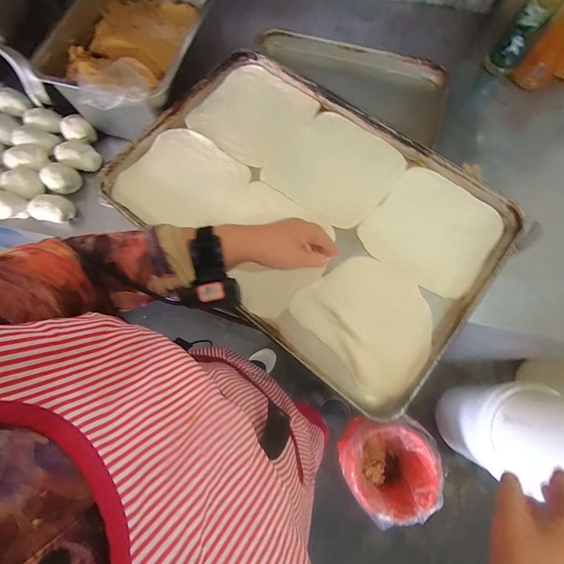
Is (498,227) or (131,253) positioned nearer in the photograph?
(131,253)

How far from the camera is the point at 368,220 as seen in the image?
1.587ft

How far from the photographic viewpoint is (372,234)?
0.48 m

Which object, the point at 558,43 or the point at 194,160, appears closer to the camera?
the point at 194,160

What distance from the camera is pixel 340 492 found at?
3.516ft

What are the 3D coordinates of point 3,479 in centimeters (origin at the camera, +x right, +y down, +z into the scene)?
(-13.1, 9.3, 13.8)

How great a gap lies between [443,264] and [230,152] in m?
0.41

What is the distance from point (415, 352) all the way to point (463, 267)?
157mm

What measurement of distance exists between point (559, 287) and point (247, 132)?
0.64m

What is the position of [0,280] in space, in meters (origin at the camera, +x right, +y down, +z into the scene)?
(-0.212, -0.001, 0.220)

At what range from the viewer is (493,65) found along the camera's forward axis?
2.182 feet

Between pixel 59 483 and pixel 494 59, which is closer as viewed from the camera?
pixel 59 483

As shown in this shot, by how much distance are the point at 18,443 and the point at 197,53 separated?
833 millimetres

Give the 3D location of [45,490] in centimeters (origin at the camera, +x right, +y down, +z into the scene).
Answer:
(-11.5, 10.2, 14.3)

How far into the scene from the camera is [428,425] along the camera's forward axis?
1192 millimetres

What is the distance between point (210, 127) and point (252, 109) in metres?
0.09

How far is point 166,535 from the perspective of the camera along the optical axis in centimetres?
22.4

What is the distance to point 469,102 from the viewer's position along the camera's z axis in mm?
741

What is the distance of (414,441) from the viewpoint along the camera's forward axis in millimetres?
940

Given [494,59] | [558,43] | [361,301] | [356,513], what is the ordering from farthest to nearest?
1. [356,513]
2. [494,59]
3. [558,43]
4. [361,301]

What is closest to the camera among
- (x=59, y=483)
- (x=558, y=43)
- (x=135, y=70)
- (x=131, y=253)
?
(x=59, y=483)

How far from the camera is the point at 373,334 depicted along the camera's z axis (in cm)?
42.9

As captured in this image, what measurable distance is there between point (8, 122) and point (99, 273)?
610 mm
